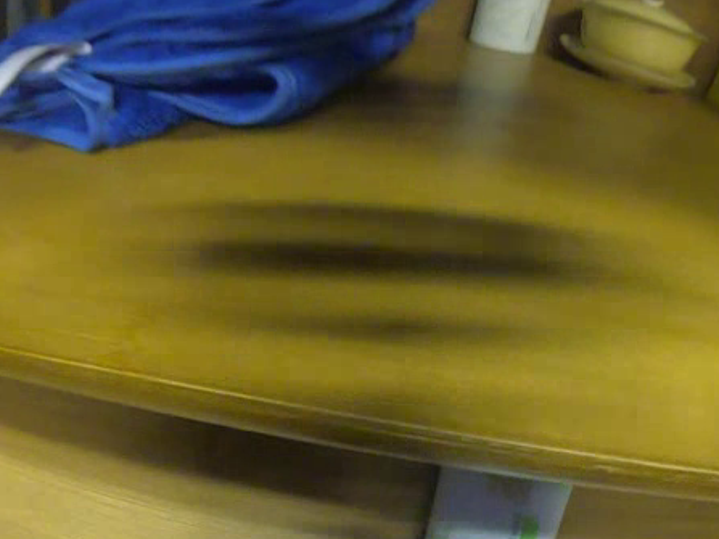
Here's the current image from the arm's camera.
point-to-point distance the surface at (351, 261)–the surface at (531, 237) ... 48 millimetres
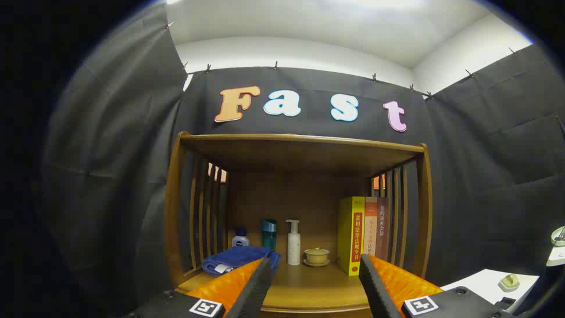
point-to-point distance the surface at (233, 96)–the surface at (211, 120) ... 243 millimetres
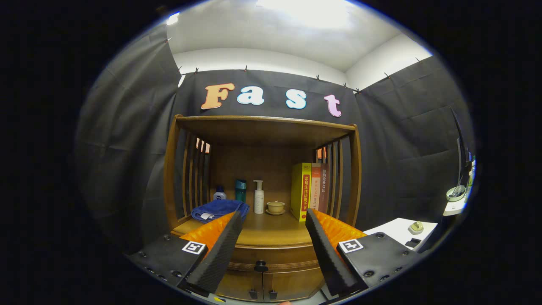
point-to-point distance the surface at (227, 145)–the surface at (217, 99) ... 666 millimetres
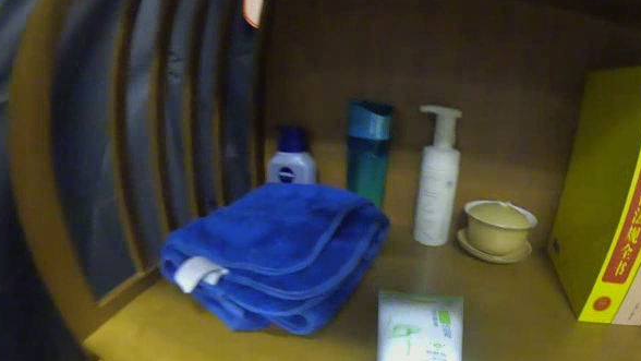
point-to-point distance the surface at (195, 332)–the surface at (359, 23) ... 439 millimetres
